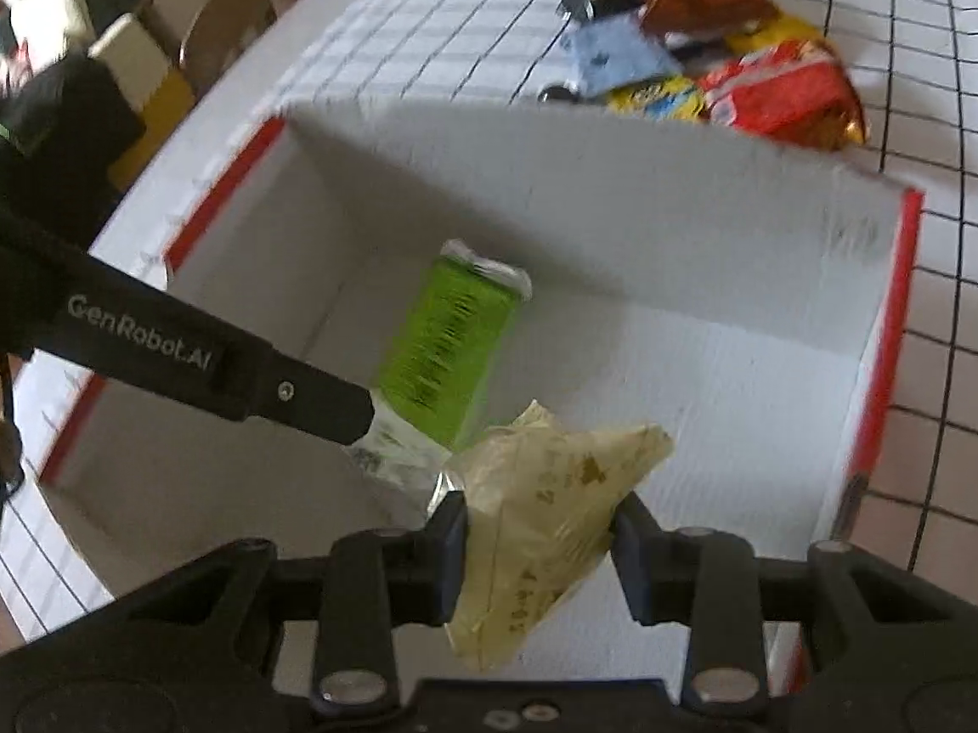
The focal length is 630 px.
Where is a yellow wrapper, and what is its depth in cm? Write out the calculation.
Position in the image: (544, 490)
Endpoints: (463, 453), (591, 572)
Apparent size = √((591 - 463)² + (572 - 453)²) = 175 px
True size ≈ 3.7 cm
Distance from the camera = focal length × true size / apparent size = 630 × 3.7 / 175 = 13.3 cm
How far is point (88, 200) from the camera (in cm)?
144.3
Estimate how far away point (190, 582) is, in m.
0.075
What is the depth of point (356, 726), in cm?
5.1
